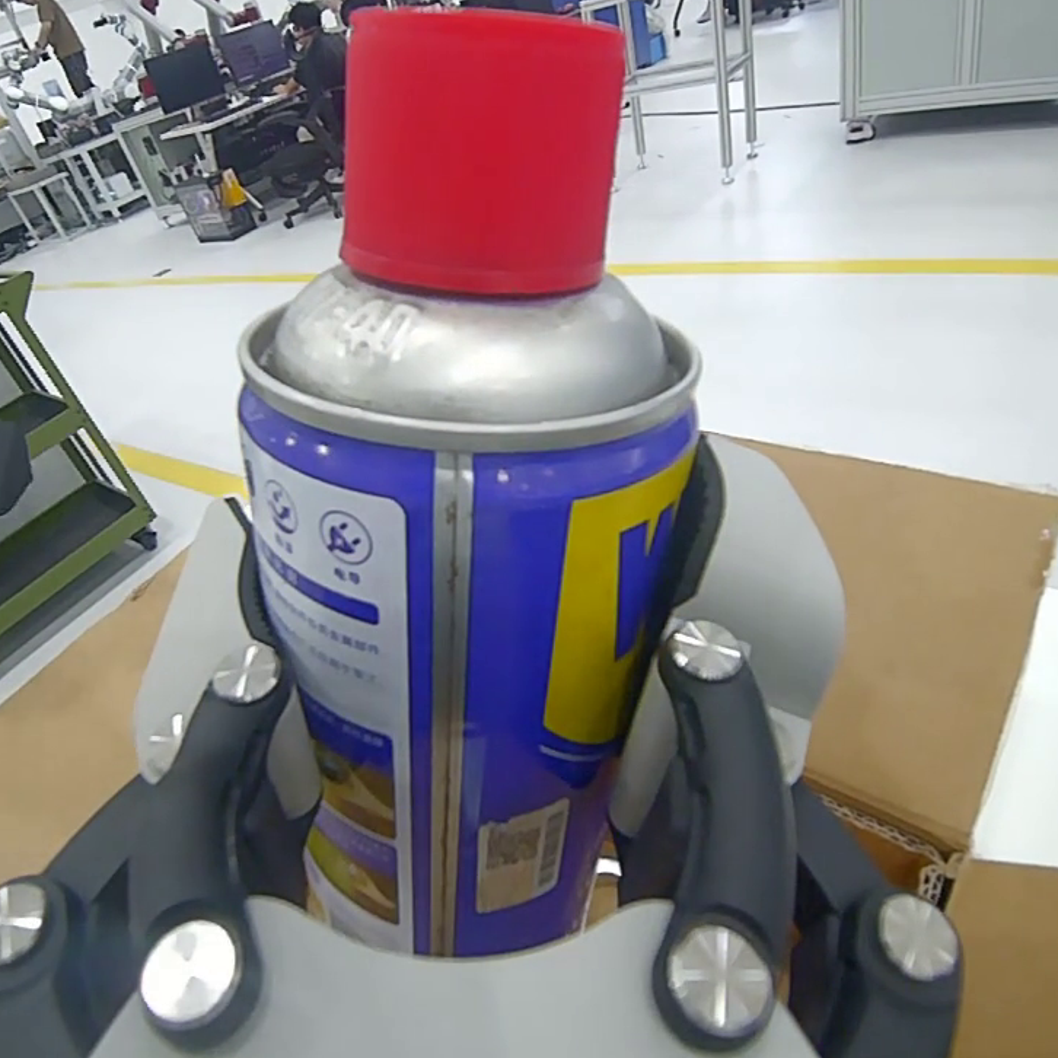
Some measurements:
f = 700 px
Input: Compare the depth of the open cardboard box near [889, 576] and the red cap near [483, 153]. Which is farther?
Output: I'd go with the open cardboard box.
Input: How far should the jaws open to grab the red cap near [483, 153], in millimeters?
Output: That'd be about 31 millimeters.
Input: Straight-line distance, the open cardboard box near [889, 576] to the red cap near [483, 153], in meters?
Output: Around 0.23 meters.
